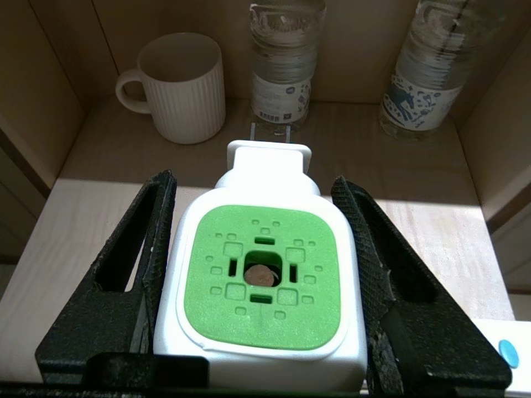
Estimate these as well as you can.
* **the mug grip opening:** 11.9 cm
* **the white power strip distance to camera:** 27.2 cm
